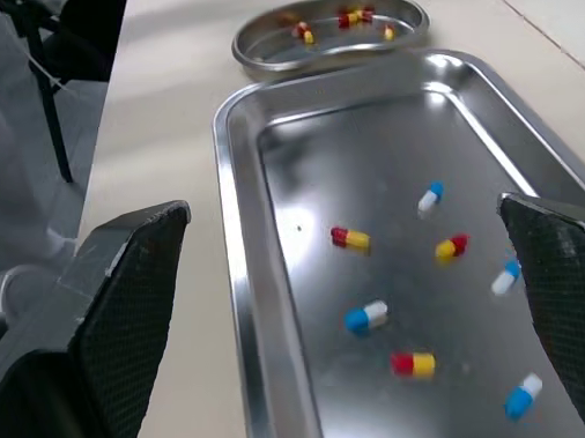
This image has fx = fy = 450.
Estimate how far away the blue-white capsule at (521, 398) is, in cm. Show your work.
Real size ≈ 2.3 cm
Edge pixels: (508, 418), (537, 375)
Size in pixels = √((537 − 508)² + (418 − 375)²) = 52 px
Depth = focal length × real size / size in pixels = 450 × 2.3 / 52 = 19.9 cm
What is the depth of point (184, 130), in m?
0.355
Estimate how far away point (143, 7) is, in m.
0.537
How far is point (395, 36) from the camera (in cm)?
42.0
